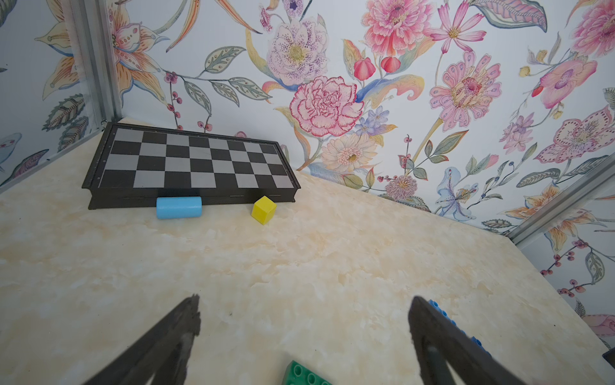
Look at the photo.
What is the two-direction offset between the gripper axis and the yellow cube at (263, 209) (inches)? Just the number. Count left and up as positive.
2.7, -4.1

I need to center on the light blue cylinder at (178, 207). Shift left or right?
left

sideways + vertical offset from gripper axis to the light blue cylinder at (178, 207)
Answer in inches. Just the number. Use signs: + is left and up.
7.1, -3.0

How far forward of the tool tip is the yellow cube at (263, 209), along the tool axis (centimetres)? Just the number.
24.3

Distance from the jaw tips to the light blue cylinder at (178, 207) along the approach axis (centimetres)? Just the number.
20.3

